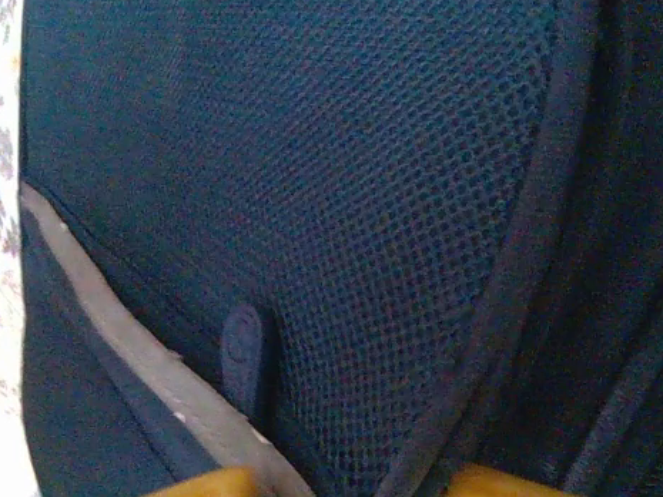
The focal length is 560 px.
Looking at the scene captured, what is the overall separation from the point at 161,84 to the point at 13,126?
0.352m

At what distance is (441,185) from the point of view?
0.115 m

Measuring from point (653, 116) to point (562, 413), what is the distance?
0.050 metres

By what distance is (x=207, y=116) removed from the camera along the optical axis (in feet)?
0.501

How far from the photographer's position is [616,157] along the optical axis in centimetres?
8.7

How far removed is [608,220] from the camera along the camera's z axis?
89mm

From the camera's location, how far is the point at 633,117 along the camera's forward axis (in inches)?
3.41

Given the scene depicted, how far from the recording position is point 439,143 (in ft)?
0.380

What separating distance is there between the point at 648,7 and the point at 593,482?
0.076m

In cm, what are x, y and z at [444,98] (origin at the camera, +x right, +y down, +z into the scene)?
(2.3, -3.1, 11.6)

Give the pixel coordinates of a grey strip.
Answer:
(150, 366)

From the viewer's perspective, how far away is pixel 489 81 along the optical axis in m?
0.110

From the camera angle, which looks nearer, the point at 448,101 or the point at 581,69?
the point at 581,69

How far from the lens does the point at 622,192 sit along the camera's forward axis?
0.289 ft

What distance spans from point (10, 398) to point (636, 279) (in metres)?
0.459

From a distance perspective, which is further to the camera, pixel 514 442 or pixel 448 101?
pixel 448 101

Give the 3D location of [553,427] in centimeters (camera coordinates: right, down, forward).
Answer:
(3.7, 3.0, 9.1)
